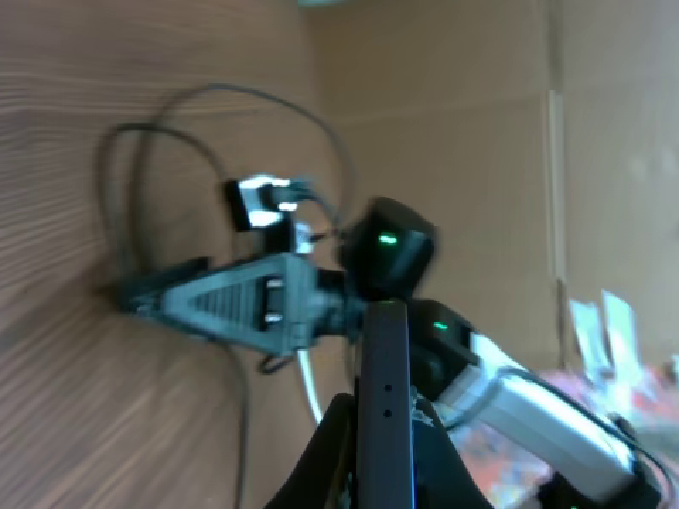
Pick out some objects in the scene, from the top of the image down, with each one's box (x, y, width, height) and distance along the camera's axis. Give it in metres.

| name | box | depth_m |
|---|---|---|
| brown cardboard panel | [307, 0, 240, 119] | 0.856 |
| brown cardboard panel | [341, 99, 215, 269] | 0.903 |

